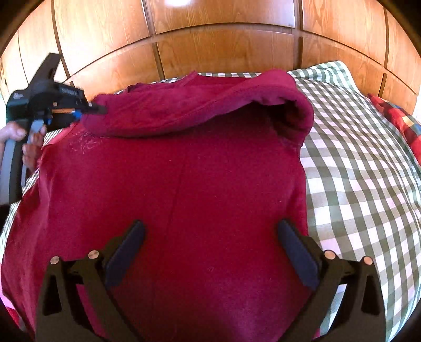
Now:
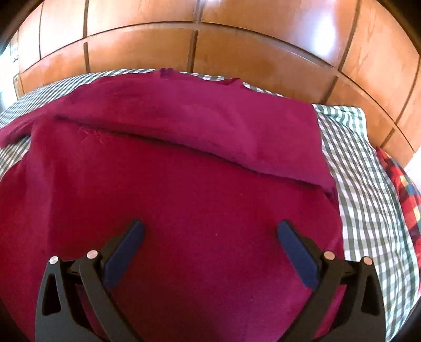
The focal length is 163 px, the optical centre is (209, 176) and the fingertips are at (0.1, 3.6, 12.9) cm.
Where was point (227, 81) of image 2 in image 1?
[187, 77]
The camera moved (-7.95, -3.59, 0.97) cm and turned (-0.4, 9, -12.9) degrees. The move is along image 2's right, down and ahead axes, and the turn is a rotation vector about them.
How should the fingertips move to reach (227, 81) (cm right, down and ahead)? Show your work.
Match in image 1: (187, 77)
Lens distortion: too large to triangulate
Depth: about 25.3 cm
Right of the camera: about 3.2 cm
Down from the camera: about -16.8 cm
From the fingertips = (right, down, depth) - fingertips = (3.2, -16.8, 25.3) - (0.1, 3.6, 12.9) = (3.1, -20.4, 12.4) cm
Would the fingertips close on that exact spot? no
